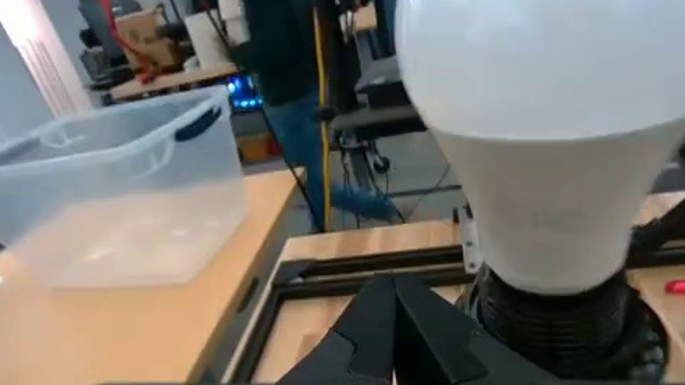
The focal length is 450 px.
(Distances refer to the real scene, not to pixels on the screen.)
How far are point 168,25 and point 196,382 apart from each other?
2.216m

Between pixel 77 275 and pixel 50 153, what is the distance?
0.265 m

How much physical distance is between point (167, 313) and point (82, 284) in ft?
0.785

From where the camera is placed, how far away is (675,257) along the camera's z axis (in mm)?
575

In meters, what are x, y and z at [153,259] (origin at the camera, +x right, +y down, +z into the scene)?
(-0.329, 0.117, 0.786)

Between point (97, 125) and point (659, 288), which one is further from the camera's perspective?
point (97, 125)

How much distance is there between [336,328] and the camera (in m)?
0.074

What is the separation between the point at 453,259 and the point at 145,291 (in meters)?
0.540

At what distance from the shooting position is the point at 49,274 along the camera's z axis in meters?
0.844

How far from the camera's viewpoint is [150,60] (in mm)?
2364

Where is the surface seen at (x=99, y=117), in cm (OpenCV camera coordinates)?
(-50.8, -15.6, 96.1)

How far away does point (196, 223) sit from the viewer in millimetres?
814

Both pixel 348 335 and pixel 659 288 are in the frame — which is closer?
pixel 348 335

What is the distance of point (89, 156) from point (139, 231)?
15.0 centimetres

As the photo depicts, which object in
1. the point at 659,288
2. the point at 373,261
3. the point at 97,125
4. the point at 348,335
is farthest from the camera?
the point at 97,125

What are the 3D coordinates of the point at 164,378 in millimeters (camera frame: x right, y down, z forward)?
(-236, 248, 588)

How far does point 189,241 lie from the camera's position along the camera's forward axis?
801 mm

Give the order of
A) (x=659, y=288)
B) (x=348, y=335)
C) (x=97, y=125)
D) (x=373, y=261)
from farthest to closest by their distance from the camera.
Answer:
(x=97, y=125) → (x=373, y=261) → (x=659, y=288) → (x=348, y=335)

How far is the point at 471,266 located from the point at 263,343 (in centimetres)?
31.9

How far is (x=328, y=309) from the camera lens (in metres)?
0.664

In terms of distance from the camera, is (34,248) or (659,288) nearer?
(659,288)

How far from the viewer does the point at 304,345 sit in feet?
1.996

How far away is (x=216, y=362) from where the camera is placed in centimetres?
62.6
